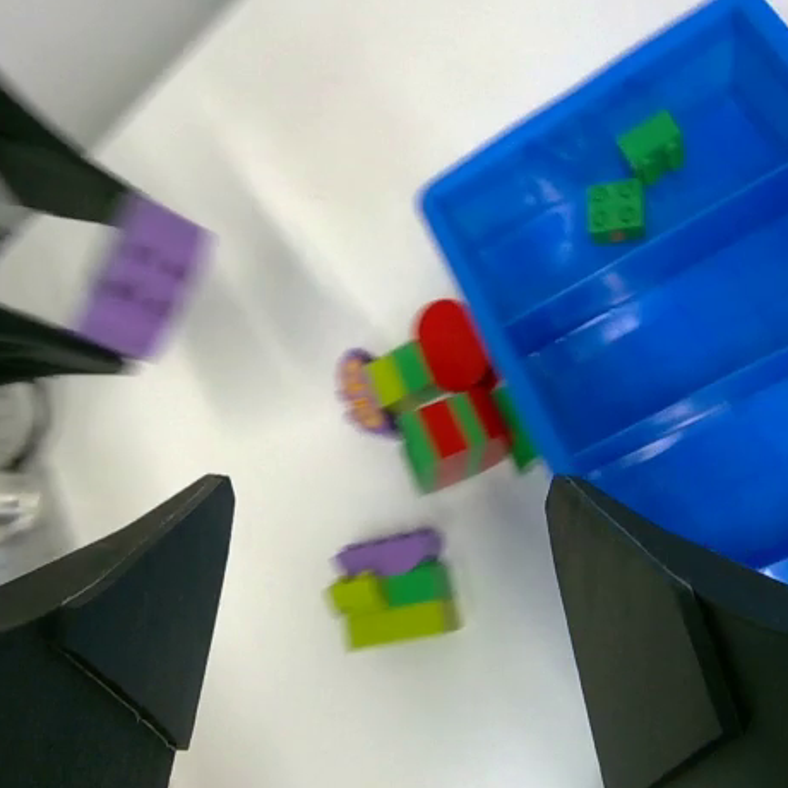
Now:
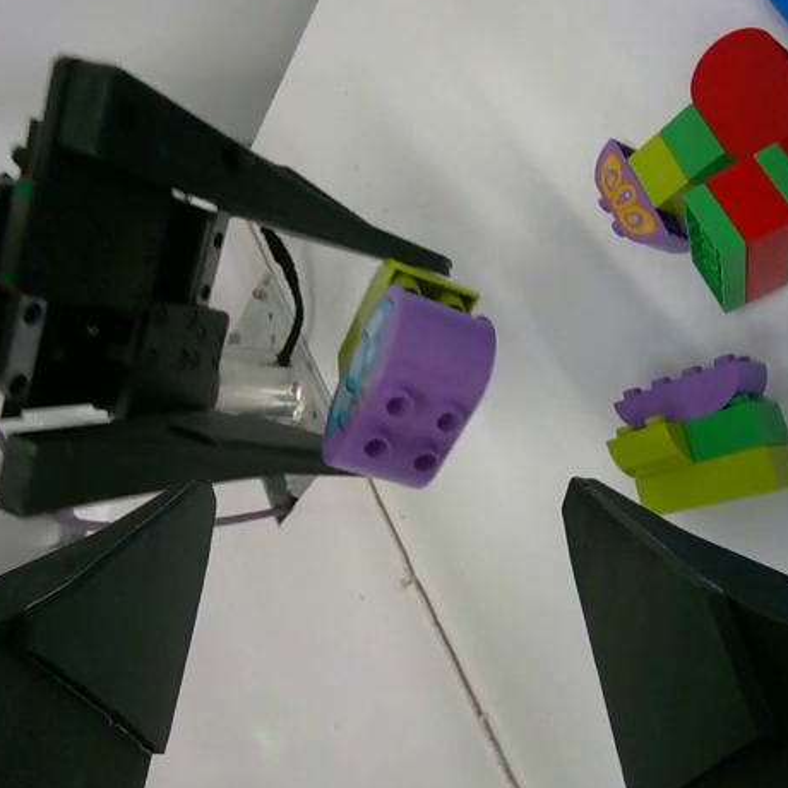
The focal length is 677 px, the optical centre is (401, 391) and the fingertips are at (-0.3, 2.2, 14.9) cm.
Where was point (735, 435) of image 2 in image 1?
[419, 590]
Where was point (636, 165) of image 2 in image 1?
[371, 372]
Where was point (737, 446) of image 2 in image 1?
[419, 598]
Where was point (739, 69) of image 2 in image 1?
[446, 328]
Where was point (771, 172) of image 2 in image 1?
[458, 413]
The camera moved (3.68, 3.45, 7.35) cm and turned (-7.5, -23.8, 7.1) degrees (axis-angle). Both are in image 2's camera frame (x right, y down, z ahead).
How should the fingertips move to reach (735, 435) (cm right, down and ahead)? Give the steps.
In image 1: (419, 590)
Lens distortion: small
Without the rotation = (419, 590) rotated by (7.5, 23.8, -7.1) degrees = (738, 490)
Shift in y = 490 - 435 = 55 px
Pixels from centre = 490 - 391 = 99 px
Depth = (focal length * move down - pixels from centre * move ahead) / shift = (677 * 3.45 - 99 * 7.35) / 55 = (2335.65 - 727.65) / 55 = 1608 / 55 = 29.2 cm
Right of the camera = (x - centre x) * depth / focal length = (735 - 401) * 29.2 / 677 = 14.4 cm
Down from the camera = (y - centre y) * depth / focal length = (435 - 391) * 29.2 / 677 = 1.9 cm
From the fingertips = (right, down, depth) - fingertips = (14.4, 1.9, 29.2) - (-0.3, 2.2, 14.9) = (14.7, -0.3, 14.3) cm
Between the fingers? no
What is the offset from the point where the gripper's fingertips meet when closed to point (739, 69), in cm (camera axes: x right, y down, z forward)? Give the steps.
In image 1: (446, 328)
Lens distortion: small
Without the rotation = (446, 328) rotated by (7.5, 23.8, -7.1) degrees = (743, 197)
Shift in y = 197 - 69 = 128 px
Pixels from centre = 197 - 391 = -194 px
Depth = (focal length * move down - pixels from centre * move ahead) / shift = (677 * 3.45 - (-194) * 7.35) / 128 = (2335.65 - (-1425.9)) / 128 = 3761.55 / 128 = 29.4 cm
Right of the camera: about 14.8 cm
Down from the camera: about -14.3 cm
From the fingertips = (right, down, depth) - fingertips = (14.8, -14.3, 29.4) - (-0.3, 2.2, 14.9) = (15.1, -16.5, 14.5) cm
Between the fingers? no
